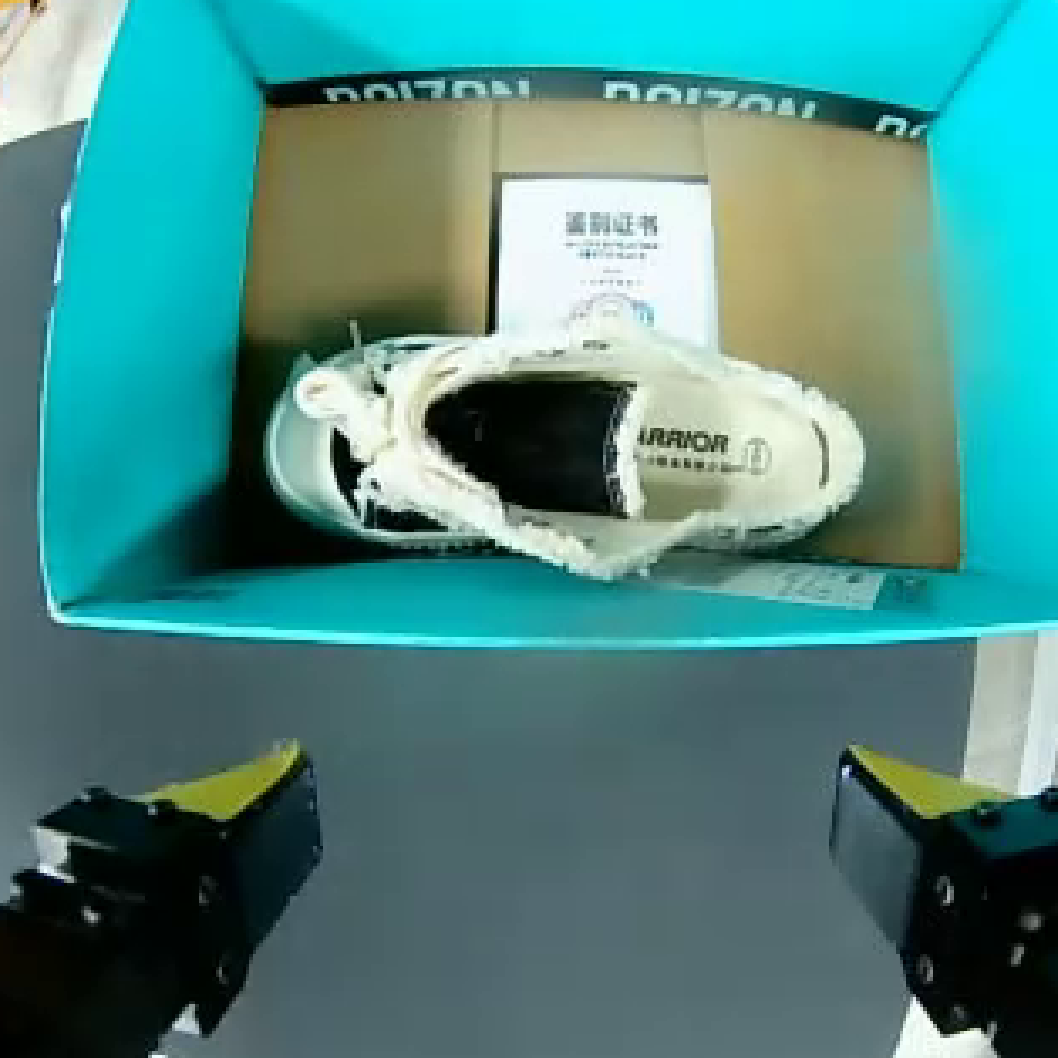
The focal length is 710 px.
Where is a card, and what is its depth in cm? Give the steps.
Pixel: (608, 264)
Edges: (496, 262), (712, 262)
Size in the image = 712 − 496 = 216 px
True size ≈ 11.1 cm
Distance = focal length × true size ÷ size in the image = 710 × 11.1 ÷ 216 = 36.5 cm
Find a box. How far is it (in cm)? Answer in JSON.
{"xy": [176, 257], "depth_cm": 27.0}
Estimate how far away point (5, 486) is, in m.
0.347
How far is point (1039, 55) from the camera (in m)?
0.220
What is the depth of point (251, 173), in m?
0.334
